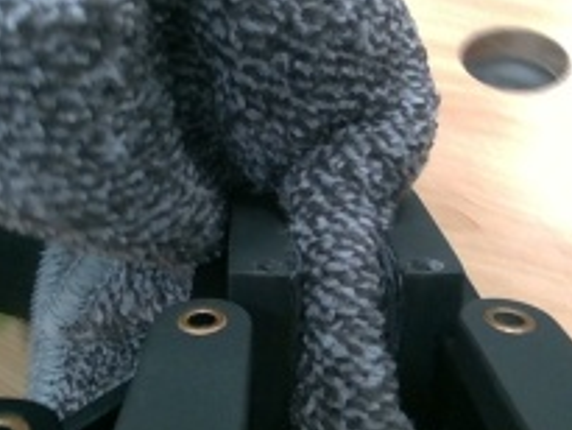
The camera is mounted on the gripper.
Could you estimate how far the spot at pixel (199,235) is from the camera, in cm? Close to 9 cm.
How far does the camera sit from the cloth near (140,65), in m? It's roughly 0.07 m from the lens.
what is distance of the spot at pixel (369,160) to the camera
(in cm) Depth: 8 cm.
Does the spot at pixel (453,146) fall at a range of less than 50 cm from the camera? yes
